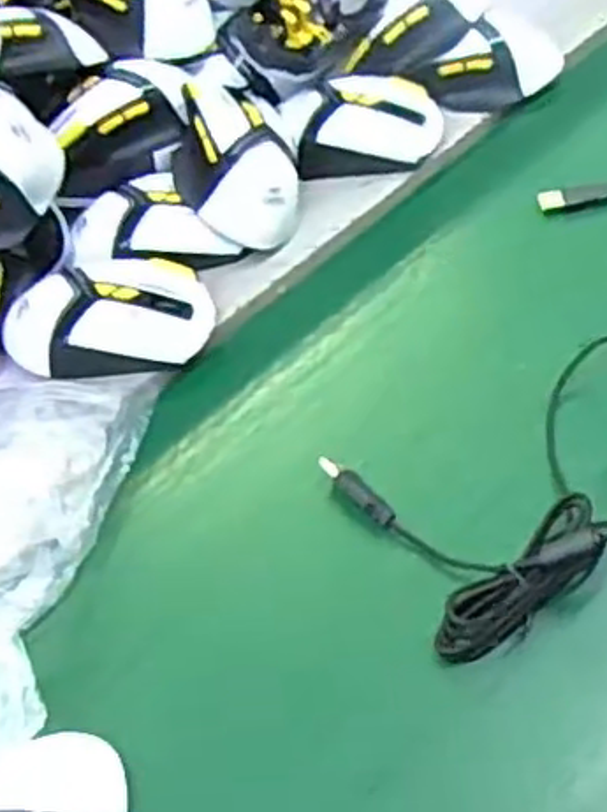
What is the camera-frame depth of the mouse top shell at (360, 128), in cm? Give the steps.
Opposite edges: (286, 131), (444, 119)
True size across the line of sight ≈ 10.0 cm
Apparent size = √((444 − 286)² + (131 − 119)²) = 158 px
Focal length ≈ 1040 px
Depth = focal length × true size / apparent size = 1040 × 10.0 / 158 = 65.8 cm
